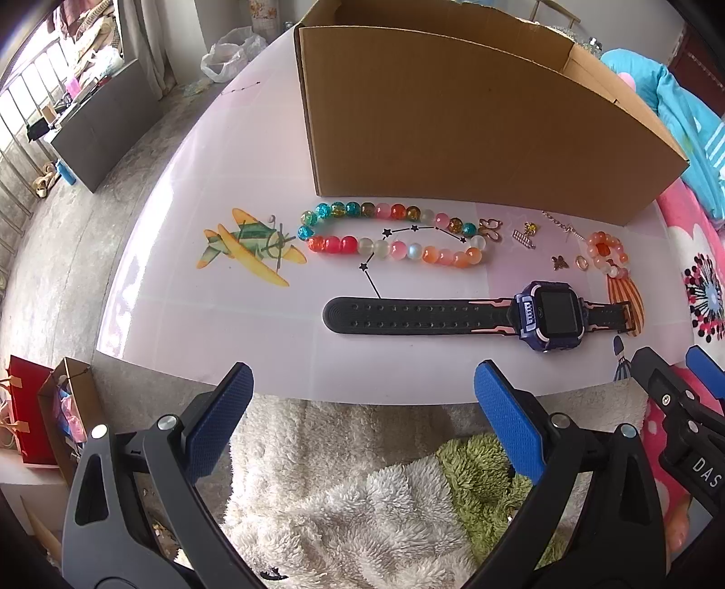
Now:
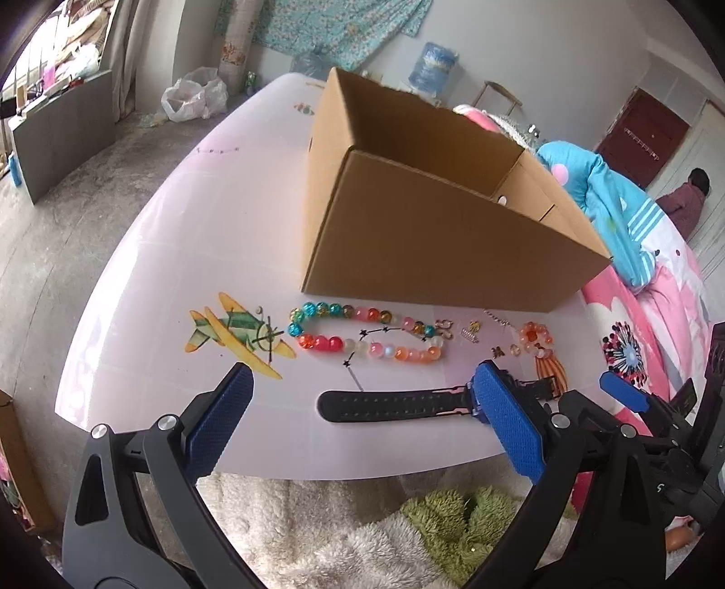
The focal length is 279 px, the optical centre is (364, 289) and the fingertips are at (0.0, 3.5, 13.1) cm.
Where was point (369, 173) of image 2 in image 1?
[339, 39]
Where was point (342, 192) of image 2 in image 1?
[309, 61]
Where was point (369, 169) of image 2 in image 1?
[338, 32]
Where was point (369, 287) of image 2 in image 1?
[392, 183]
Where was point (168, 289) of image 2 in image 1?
[187, 216]
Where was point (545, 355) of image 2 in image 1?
[619, 275]
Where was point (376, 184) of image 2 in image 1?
[352, 48]
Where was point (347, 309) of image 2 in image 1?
[365, 207]
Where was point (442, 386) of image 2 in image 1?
[483, 296]
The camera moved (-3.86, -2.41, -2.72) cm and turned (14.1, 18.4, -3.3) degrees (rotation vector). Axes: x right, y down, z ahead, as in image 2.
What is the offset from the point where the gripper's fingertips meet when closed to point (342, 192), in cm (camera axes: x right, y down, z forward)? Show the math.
Match in image 1: (309, 61)
Lens distortion: large, but it has little effect on this depth
Corrected for the turn = (309, 61) rotated by (-14.1, -18.4, 3.3) degrees = (235, 137)
Disparity in x = 235 - 342 = -107 px
Pixels from centre = 235 - 364 = -129 px
Depth = (focal length * move right - pixels from centre * move ahead) / disparity = (279 * (-3.86) - (-129) * (-2.72)) / (-107) = (-1076.94 - 350.88) / (-107) = -1427.82 / (-107) = 13.3 cm
Right of the camera = (x - centre x) * depth / focal length = (342 - 364) * 13.3 / 279 = -1.0 cm
Down from the camera = (y - centre y) * depth / focal length = (192 - 289) * 13.3 / 279 = -4.6 cm
Offset = (right, down, depth) - fingertips = (-1.0, -4.6, 13.3) - (0.0, 3.5, 13.1) = (-1.0, -8.1, 0.2) cm
If I closed now, would that point be between the fingertips? no
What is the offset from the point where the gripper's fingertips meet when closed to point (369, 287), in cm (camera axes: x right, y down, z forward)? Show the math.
Match in image 1: (392, 183)
Lens distortion: small
Corrected for the turn = (392, 183) rotated by (-14.1, -18.4, 3.3) degrees = (306, 255)
Disparity in x = 306 - 369 = -63 px
Pixels from centre = 306 - 364 = -58 px
Depth = (focal length * move right - pixels from centre * move ahead) / disparity = (279 * (-3.86) - (-58) * (-2.72)) / (-63) = (-1076.94 - 157.76) / (-63) = -1234.7 / (-63) = 19.6 cm
Right of the camera = (x - centre x) * depth / focal length = (369 - 364) * 19.6 / 279 = 0.4 cm
Down from the camera = (y - centre y) * depth / focal length = (287 - 289) * 19.6 / 279 = -0.1 cm
Offset = (right, down, depth) - fingertips = (0.4, -0.1, 19.6) - (0.0, 3.5, 13.1) = (0.4, -3.6, 6.5) cm
If I closed now, would that point be between the fingertips? no
